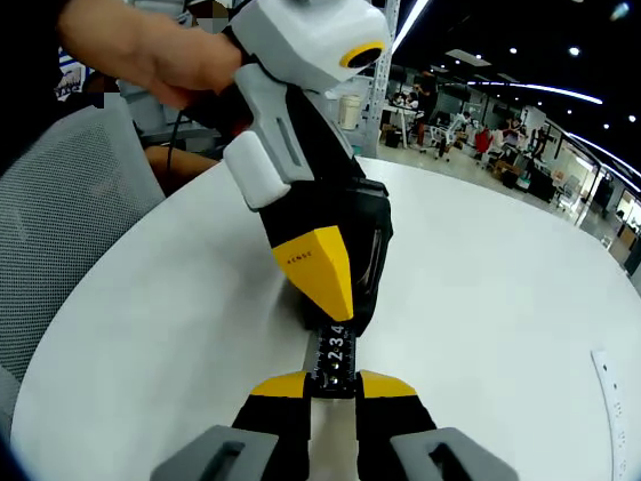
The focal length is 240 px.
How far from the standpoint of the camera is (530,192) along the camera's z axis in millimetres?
3206

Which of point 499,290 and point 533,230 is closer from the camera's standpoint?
point 499,290

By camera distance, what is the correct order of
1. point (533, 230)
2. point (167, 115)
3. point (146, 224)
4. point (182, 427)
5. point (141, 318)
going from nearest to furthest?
point (182, 427), point (141, 318), point (146, 224), point (533, 230), point (167, 115)

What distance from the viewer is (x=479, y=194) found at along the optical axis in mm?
424

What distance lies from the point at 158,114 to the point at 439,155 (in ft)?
13.346

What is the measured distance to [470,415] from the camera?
0.331 feet

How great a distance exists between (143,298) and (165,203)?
180mm

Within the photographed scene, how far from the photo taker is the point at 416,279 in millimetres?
204

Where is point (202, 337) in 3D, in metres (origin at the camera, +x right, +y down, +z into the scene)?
(-0.082, 0.064, 0.141)

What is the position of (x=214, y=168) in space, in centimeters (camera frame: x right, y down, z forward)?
(-19.7, -13.5, 40.4)

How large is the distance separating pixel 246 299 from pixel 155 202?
0.250 m

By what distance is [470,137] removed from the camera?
4114 millimetres

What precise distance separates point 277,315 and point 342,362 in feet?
0.212

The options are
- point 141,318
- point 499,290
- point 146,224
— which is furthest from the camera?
point 146,224

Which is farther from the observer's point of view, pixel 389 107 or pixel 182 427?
pixel 389 107

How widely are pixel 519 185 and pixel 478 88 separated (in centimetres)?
292.6

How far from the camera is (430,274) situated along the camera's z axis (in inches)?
8.30

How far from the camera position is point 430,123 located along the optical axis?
3.705 metres

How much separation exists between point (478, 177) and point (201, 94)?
13.350ft

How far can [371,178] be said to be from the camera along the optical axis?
1.312ft

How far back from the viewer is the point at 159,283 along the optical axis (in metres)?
0.175

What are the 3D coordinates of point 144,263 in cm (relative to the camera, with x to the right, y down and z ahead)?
(-17.5, 1.9, 19.2)

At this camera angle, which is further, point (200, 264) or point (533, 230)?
point (533, 230)
